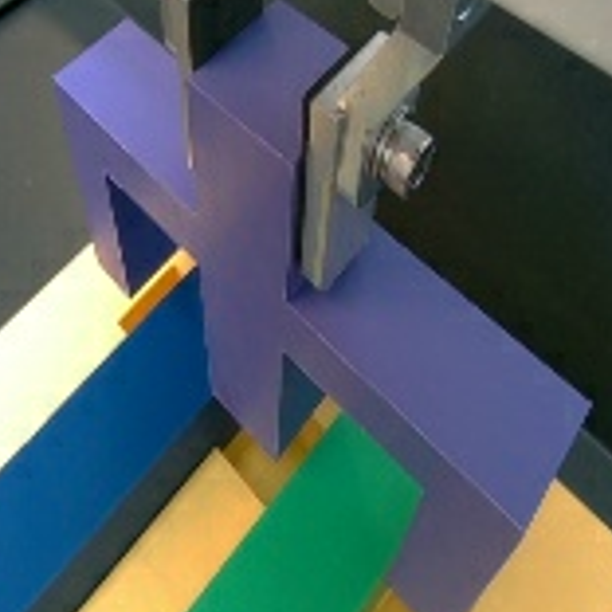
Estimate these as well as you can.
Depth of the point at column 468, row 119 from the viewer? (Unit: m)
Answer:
I'd say 0.285 m.
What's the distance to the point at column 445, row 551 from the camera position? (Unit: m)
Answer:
0.157 m.
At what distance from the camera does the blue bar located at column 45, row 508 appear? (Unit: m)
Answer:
Around 0.193 m.
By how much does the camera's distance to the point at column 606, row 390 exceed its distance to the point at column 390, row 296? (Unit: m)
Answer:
Roughly 0.134 m farther from the camera.
